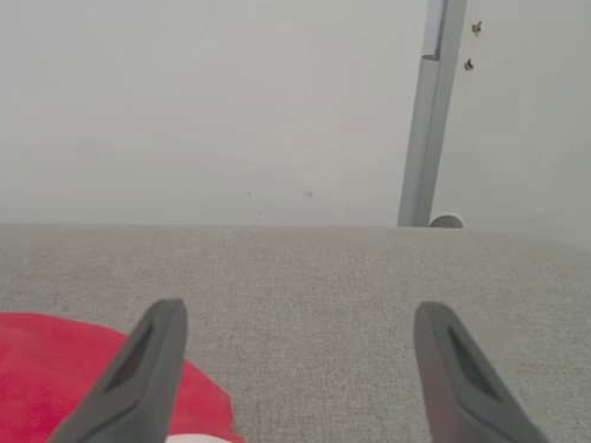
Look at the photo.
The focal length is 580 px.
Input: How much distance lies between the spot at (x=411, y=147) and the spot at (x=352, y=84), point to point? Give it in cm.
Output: 10.3 centimeters
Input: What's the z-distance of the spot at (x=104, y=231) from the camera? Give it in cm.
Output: 44.2 centimeters
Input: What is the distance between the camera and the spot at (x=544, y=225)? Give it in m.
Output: 0.765 meters
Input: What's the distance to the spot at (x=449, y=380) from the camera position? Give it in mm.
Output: 88 millimeters
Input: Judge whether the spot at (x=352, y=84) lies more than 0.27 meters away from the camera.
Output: yes
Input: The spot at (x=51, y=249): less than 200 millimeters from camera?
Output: no
